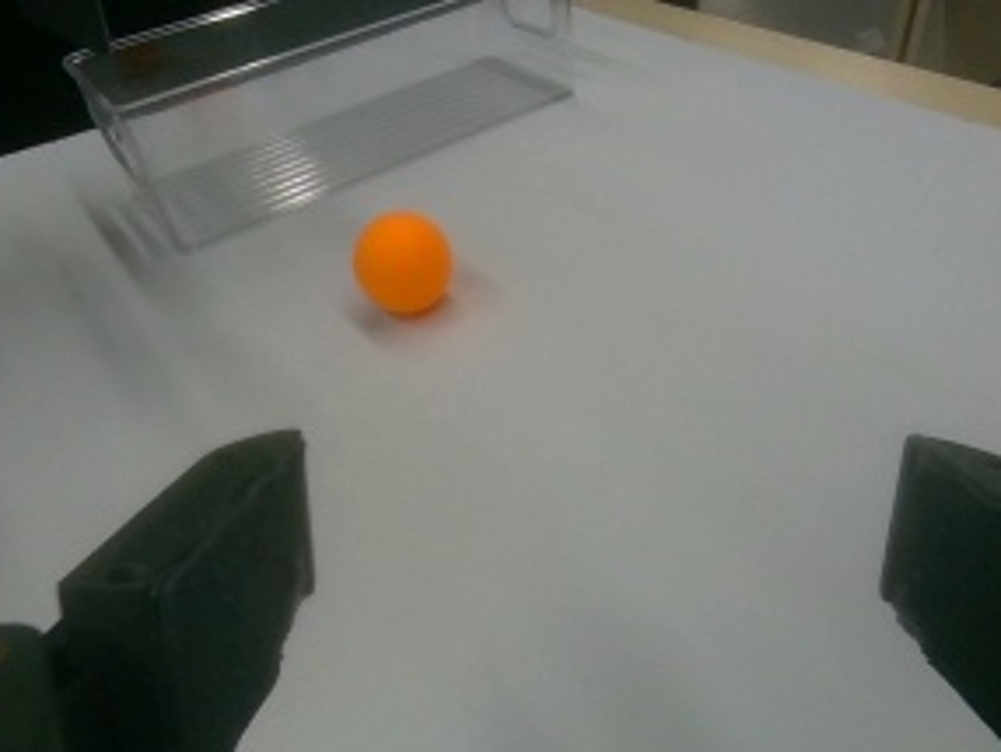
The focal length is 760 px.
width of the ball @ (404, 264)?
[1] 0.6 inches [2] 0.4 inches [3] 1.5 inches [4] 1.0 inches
3
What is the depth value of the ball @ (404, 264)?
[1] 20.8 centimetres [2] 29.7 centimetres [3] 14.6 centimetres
2
